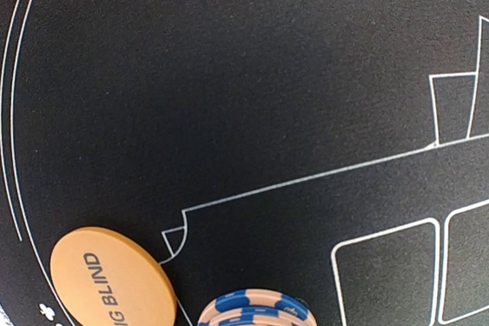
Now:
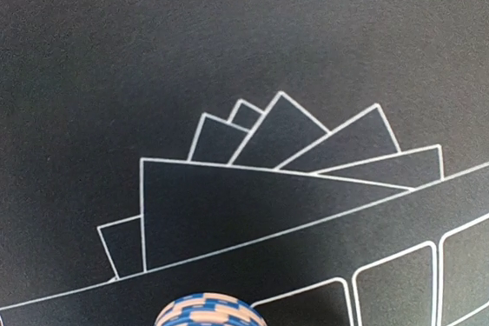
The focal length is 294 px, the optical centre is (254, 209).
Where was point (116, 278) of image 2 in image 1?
[435, 144]
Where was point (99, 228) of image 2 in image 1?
[431, 77]
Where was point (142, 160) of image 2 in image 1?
[481, 18]
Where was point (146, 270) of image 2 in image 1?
[469, 137]
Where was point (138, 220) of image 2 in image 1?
[473, 77]
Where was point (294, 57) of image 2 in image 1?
out of view
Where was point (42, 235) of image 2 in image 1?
[342, 75]
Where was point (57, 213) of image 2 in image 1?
[376, 48]
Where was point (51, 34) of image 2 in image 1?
out of view
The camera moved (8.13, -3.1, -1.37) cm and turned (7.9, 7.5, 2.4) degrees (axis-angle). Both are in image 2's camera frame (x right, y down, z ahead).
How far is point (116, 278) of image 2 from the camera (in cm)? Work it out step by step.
Same point in image 1: (435, 144)
Lens distortion: too large to triangulate
Estimated depth ~ 8.5 cm
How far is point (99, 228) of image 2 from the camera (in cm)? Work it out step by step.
Same point in image 1: (431, 77)
Lens distortion: too large to triangulate
Estimated depth ~ 8.1 cm
